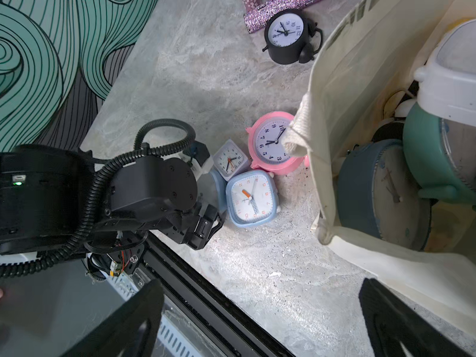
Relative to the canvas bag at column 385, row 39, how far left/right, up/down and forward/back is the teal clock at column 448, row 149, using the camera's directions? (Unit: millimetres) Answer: Right 56mm, down 97mm, back 3mm.
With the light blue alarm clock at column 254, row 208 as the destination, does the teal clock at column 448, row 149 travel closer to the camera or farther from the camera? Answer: Farther.
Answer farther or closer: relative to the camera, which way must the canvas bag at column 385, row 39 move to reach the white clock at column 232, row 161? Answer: Farther.
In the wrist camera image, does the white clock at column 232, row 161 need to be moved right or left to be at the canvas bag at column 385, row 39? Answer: Right.
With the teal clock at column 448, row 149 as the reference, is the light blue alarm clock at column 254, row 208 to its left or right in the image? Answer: Left.
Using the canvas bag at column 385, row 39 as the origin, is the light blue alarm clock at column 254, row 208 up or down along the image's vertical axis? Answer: Down.
